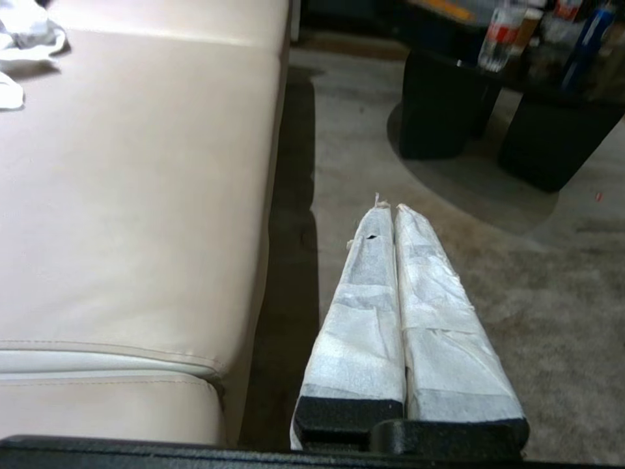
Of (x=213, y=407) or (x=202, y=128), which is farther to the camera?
(x=202, y=128)

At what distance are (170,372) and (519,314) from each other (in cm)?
87.2

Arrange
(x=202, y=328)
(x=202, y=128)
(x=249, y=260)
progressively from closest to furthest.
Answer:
(x=202, y=328) → (x=249, y=260) → (x=202, y=128)

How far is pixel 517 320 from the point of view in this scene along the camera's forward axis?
0.953 metres

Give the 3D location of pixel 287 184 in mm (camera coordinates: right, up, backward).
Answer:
(-71, 147, -1268)

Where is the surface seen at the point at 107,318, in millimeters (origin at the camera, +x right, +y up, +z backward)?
(-174, -72, -375)

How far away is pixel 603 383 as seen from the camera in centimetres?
84.3

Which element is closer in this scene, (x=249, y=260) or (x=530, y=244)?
(x=249, y=260)

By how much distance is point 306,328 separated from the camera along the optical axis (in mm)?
897

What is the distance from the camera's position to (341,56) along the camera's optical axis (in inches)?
83.39

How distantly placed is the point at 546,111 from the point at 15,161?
130.9cm

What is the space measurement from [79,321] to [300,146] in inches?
44.88

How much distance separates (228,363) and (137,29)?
811 mm

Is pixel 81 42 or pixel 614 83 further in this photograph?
pixel 614 83

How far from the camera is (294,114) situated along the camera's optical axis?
5.249ft

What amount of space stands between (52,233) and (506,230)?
3.703 feet

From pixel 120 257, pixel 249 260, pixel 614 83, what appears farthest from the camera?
pixel 614 83

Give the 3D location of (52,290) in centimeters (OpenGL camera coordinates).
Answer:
(-22.5, -4.9, -38.7)

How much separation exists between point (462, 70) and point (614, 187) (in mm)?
934

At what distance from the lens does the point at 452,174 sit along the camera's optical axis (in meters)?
1.404

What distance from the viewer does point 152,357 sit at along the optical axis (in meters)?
0.355

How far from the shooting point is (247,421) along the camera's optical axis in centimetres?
73.7

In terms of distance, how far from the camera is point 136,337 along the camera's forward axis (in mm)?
365
